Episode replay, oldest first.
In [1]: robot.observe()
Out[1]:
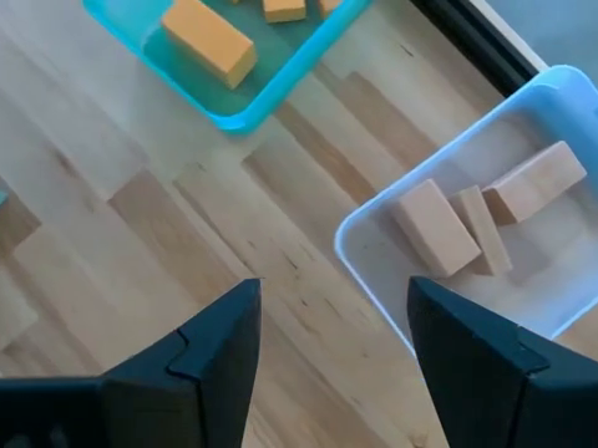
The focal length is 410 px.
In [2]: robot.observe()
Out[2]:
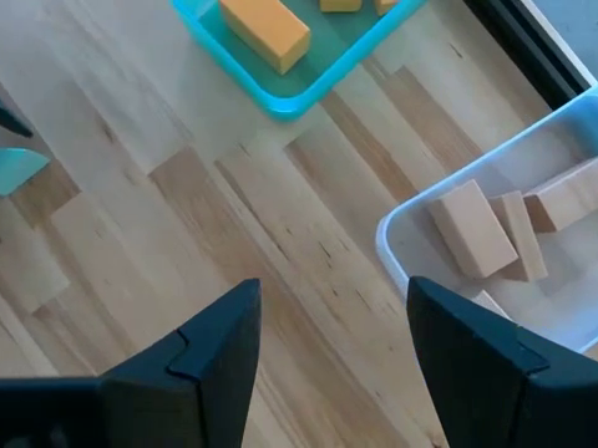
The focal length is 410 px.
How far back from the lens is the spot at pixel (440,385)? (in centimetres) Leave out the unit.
8.5
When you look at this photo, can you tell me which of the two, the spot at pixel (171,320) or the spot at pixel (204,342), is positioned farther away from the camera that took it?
spot at pixel (171,320)
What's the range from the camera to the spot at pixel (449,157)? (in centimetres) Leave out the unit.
30.4
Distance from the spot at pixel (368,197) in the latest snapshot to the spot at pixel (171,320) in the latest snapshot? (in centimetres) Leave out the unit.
16.9
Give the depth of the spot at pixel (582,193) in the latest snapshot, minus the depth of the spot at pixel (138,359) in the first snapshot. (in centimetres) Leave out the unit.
20.7
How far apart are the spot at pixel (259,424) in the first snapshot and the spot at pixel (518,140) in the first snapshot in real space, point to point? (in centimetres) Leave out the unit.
28.4
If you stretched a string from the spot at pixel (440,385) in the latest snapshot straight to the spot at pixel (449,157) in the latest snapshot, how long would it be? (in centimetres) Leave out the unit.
24.9
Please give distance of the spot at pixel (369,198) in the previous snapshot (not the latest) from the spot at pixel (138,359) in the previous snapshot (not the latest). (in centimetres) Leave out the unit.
25.3
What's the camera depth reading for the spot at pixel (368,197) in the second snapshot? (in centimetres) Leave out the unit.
30.1
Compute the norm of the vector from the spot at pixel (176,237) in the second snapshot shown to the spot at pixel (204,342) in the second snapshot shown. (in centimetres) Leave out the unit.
23.5
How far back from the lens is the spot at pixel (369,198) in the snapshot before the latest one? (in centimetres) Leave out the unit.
30.1
